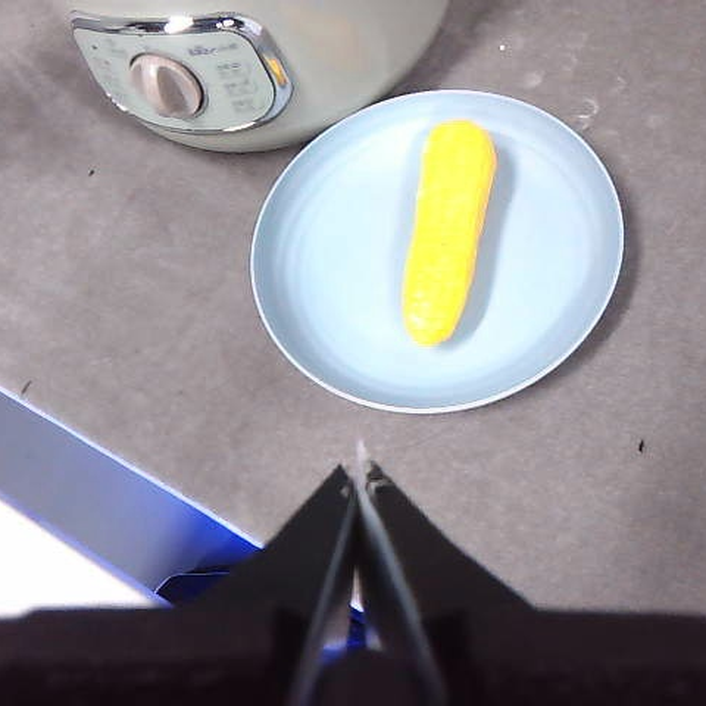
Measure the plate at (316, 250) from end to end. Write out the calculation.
Real size ≈ 19.9 cm
Opposite edges: (252, 275), (623, 228)
Size in the image = √((623 - 252)² + (275 - 228)²) = 374 px
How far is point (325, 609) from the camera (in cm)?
8.7
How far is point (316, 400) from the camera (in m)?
0.362
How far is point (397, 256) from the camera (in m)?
0.381
